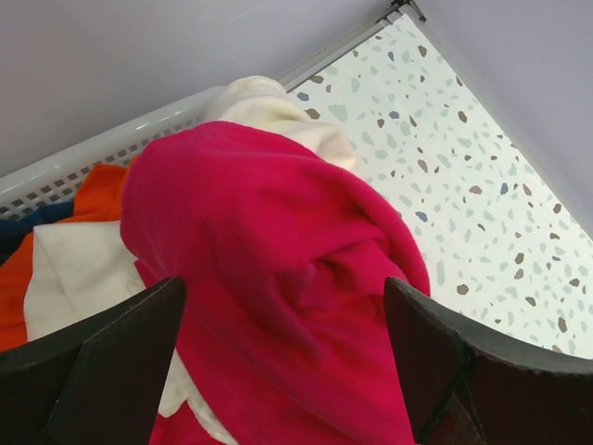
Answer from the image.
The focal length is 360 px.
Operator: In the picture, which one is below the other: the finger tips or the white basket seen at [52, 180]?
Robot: The finger tips.
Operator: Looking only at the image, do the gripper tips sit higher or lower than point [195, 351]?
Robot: Higher.
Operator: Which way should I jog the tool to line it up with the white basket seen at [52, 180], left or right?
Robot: Left.
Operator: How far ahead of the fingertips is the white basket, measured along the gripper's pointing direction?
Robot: 129 millimeters.
